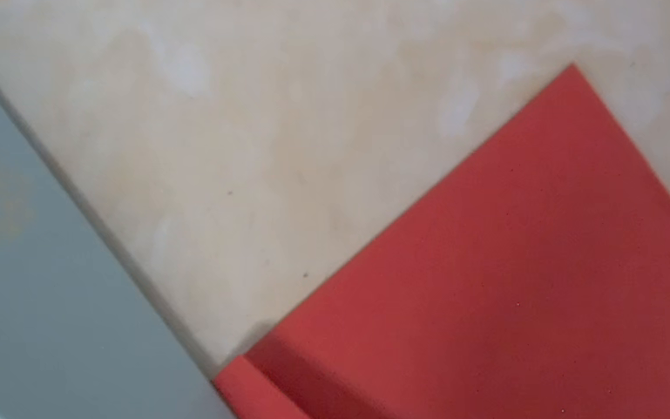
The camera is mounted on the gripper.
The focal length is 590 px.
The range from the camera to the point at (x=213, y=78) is 0.155 m.
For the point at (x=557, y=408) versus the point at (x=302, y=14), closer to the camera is the point at (x=557, y=408).
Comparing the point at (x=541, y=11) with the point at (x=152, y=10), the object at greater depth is the point at (x=152, y=10).
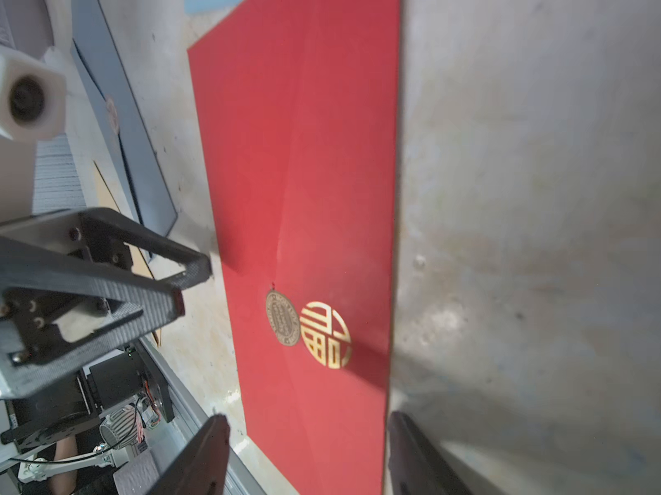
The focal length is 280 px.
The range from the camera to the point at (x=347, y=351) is 0.099 m.
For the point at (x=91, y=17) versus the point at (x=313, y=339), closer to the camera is the point at (x=313, y=339).
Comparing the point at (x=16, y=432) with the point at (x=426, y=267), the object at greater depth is the point at (x=16, y=432).
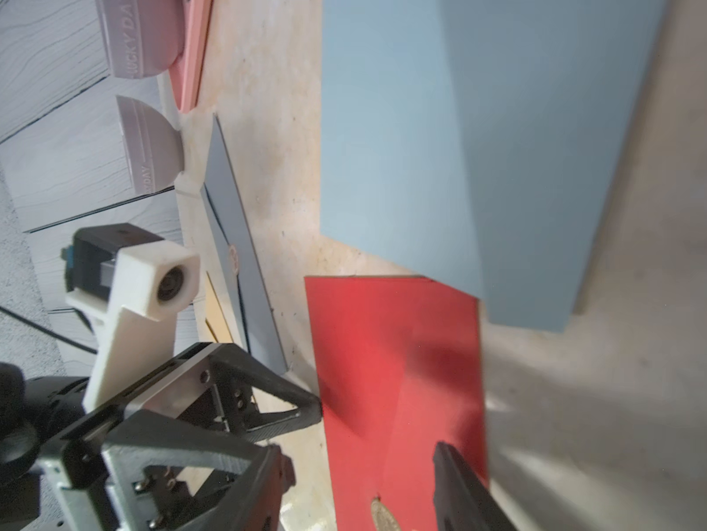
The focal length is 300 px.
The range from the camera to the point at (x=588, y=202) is 0.060 m.
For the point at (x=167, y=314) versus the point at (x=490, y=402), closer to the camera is the point at (x=490, y=402).
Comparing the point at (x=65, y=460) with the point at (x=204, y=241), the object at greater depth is the point at (x=204, y=241).
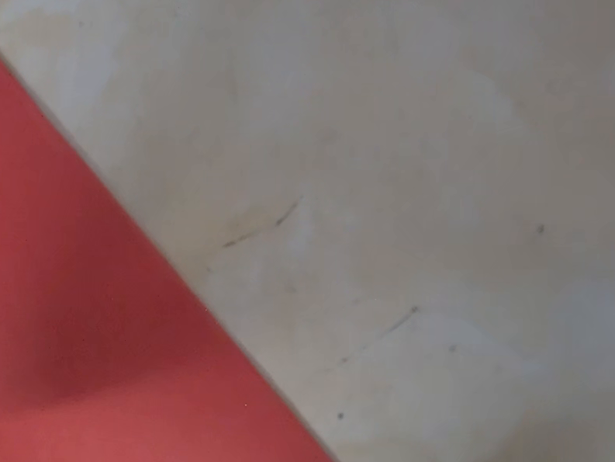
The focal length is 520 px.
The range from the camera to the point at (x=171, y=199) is 0.100 m.
